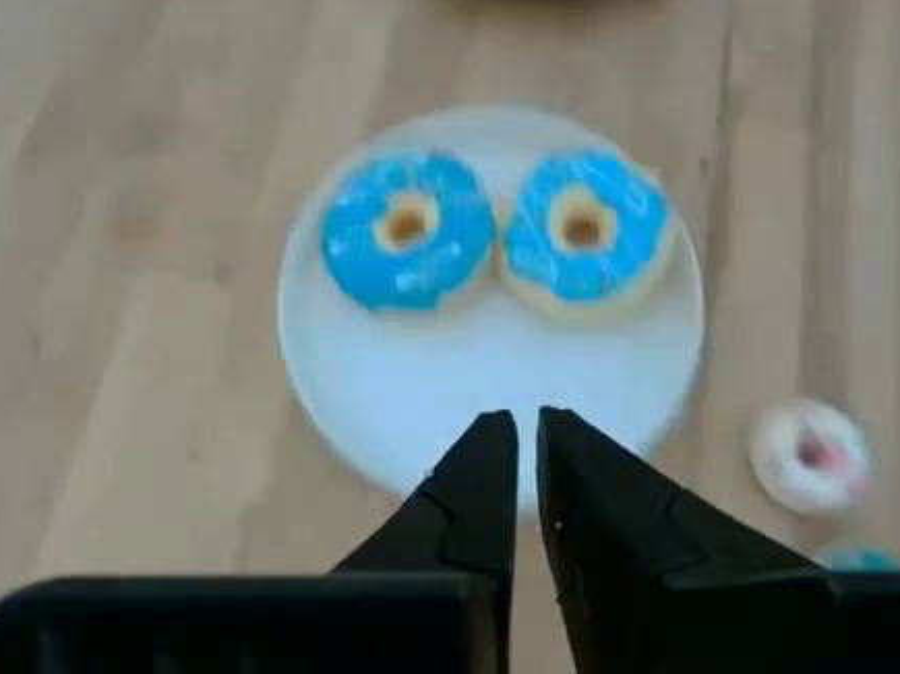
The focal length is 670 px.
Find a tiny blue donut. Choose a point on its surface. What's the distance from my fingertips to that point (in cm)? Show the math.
Where the fingertips would meet: at (518, 426), depth ≈ 11.0 cm
Tiny blue donut: at (406, 222), depth ≈ 31.4 cm
Ahead = object depth - fingertip depth = 31.4 - 11.0 = 20.4 cm
Right of the fingertips ≈ -3.3 cm
Down from the fingertips ≈ -6.0 cm
Distance = √(ahead² + right² + down²) = √(20.4² + (-3.3)² + (-6.0)²) = 21.5 cm
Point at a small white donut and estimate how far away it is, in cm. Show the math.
Position in the image: (812, 447)
Opposite edges: (811, 402), (811, 513)
Span in the image = 513 - 402 = 111 px
Physical span ≈ 5.0 cm
Distance = focal length × physical span / span in the image = 670 × 5.0 / 111 = 30.2 cm
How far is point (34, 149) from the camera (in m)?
0.37
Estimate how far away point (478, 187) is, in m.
0.32
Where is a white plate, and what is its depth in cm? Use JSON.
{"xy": [398, 377], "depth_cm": 31.7}
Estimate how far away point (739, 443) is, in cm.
31.2
